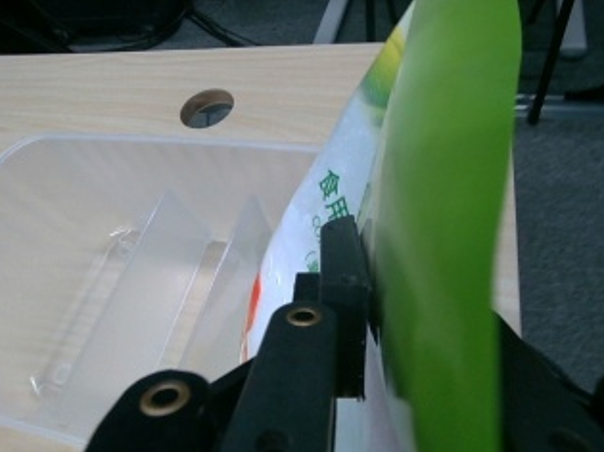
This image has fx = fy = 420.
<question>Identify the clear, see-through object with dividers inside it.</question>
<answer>It is a plastic bin.</answer>
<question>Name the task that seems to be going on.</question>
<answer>moving a bag with a gripper</answer>
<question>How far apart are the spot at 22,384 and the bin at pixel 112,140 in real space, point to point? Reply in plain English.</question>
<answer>About 16.1 centimetres.</answer>
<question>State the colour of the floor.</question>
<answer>The floor is dark grey.</answer>
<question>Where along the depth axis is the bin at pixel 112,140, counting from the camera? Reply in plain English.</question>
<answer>Close to 23.3 centimetres.</answer>
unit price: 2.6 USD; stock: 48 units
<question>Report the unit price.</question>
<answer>2.6 USD</answer>
